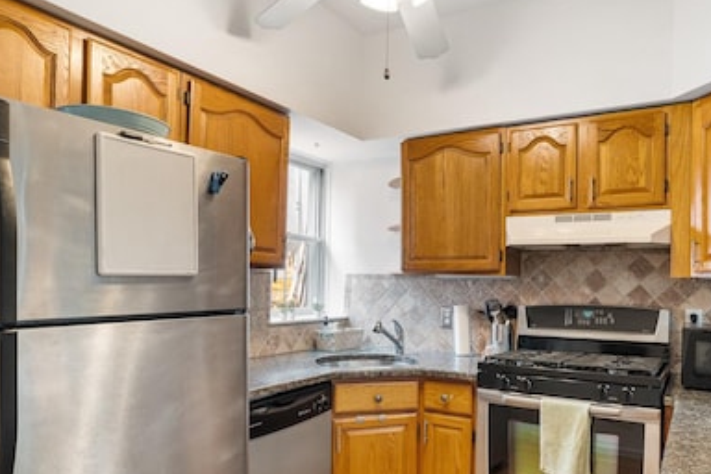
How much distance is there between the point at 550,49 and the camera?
253 cm

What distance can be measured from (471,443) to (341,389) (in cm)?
68

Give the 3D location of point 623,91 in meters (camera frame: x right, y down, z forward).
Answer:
(1.26, -0.68, 2.28)

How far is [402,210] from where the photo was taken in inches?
115

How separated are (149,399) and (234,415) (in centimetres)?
31

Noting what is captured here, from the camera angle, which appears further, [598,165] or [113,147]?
[598,165]

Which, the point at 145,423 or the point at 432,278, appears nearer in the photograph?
the point at 145,423

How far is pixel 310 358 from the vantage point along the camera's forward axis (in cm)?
283

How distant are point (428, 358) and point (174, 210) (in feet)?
5.85

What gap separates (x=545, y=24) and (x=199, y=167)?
6.32ft

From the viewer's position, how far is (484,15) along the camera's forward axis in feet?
9.11

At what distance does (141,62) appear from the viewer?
2063mm

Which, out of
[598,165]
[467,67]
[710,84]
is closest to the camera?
[710,84]

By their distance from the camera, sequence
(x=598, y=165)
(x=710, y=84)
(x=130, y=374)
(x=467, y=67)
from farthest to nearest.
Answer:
(x=467, y=67), (x=598, y=165), (x=710, y=84), (x=130, y=374)

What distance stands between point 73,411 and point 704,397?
214cm

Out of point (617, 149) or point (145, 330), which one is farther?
point (617, 149)

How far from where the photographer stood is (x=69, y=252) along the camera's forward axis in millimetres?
1322

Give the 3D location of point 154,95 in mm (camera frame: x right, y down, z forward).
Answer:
(-738, -522, 2100)

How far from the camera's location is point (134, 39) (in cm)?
201

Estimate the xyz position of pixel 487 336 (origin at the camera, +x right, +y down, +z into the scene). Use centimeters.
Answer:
(79, 59, 285)

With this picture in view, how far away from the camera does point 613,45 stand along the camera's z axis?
2.34 meters

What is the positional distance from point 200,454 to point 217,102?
1438mm

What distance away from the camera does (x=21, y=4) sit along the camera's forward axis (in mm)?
1774
